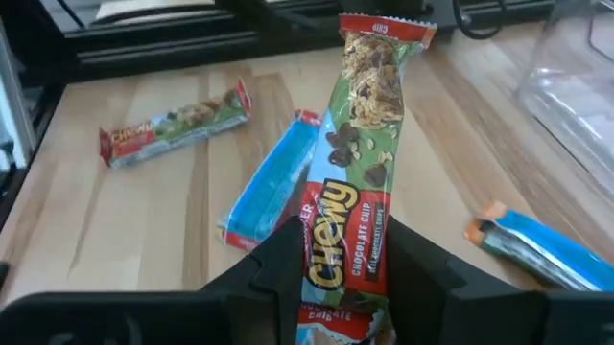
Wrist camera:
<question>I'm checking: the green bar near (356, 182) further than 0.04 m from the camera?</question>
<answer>yes</answer>
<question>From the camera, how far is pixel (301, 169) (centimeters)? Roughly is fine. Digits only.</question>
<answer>22</answer>
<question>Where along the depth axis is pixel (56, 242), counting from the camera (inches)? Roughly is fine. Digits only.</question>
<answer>8</answer>
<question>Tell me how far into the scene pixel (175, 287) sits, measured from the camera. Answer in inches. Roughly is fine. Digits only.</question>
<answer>7</answer>
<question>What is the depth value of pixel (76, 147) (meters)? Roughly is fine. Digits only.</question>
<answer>0.26</answer>
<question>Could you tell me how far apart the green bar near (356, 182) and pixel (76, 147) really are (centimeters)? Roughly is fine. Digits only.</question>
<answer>27</answer>
